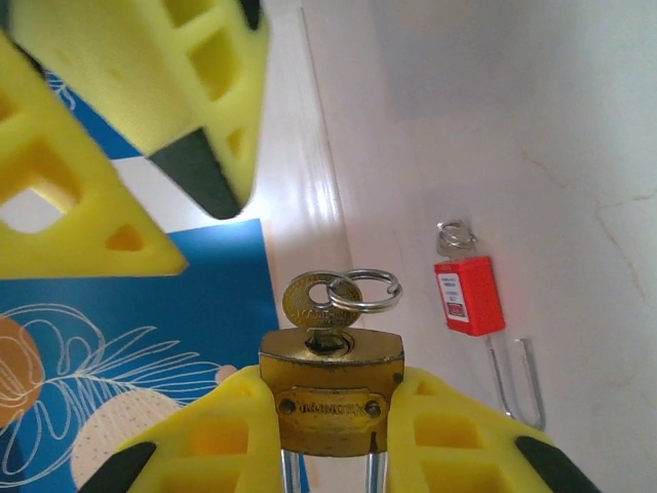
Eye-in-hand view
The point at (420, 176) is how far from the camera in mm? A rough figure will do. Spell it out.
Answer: three hundred twenty-three millimetres
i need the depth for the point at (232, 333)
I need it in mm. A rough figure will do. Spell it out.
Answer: six hundred four millimetres
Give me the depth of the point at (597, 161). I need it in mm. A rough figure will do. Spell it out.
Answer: one hundred fifty-six millimetres
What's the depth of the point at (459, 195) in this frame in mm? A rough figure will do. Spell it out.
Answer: two hundred sixty-seven millimetres
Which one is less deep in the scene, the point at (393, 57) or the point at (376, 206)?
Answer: the point at (393, 57)
